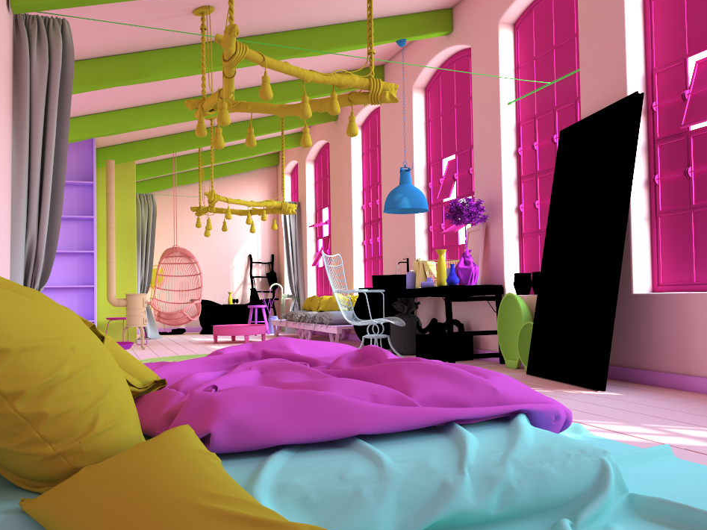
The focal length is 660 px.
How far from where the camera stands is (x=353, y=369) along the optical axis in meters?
2.67

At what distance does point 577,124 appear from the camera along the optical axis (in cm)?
574

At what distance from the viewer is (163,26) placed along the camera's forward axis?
6.13 m

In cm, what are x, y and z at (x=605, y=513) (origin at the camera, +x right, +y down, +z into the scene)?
(79, 78, 205)

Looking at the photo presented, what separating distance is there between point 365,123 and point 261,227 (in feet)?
17.0

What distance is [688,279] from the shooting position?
5.00 m

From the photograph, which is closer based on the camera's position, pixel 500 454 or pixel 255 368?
pixel 500 454

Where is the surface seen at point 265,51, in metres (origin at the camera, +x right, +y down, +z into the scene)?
(-0.93, -2.26, 7.06)

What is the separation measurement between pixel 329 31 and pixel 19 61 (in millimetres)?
3562

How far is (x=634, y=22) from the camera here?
5365mm

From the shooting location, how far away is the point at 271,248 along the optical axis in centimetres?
1546

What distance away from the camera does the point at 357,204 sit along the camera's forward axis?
1106cm

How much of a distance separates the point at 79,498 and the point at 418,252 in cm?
751

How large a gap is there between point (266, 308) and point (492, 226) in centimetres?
785

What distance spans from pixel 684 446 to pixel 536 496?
1392mm

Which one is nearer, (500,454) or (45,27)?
(500,454)

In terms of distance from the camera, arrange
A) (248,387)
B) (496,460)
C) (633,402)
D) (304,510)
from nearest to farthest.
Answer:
(304,510) → (496,460) → (248,387) → (633,402)

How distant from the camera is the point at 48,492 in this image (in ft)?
5.14

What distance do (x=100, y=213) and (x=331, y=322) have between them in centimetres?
448

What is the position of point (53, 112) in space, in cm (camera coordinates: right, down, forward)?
(-210, -107, 465)

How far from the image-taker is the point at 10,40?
4.55 m

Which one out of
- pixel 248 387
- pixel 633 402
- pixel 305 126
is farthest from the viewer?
pixel 305 126

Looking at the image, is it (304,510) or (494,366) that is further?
(494,366)
